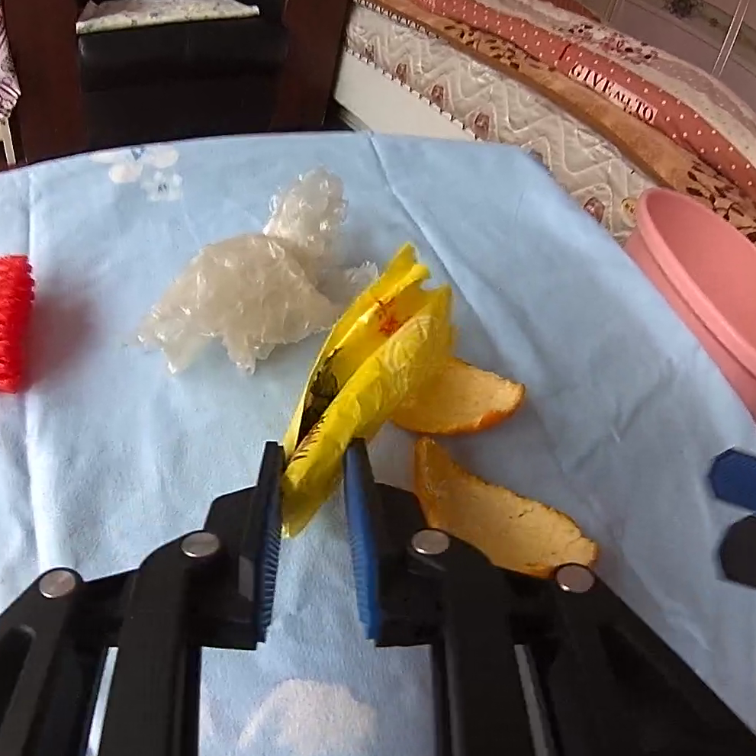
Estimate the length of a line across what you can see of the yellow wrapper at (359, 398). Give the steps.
Physical size ~ 2.7 cm
Opposite edges: (316, 361), (385, 420)
Size in the image = sqrt((385 - 316)**2 + (420 - 361)**2) = 91 px
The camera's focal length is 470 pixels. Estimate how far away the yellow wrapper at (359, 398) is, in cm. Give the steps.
Depth = focal length * physical size / size in the image = 470 * 2.7 / 91 = 13.9 cm
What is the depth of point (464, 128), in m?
0.909
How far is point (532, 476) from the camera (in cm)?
16.5
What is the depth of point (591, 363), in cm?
21.1
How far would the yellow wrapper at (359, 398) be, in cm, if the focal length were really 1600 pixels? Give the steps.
Depth = focal length * physical size / size in the image = 1600 * 2.7 / 91 = 47.5 cm
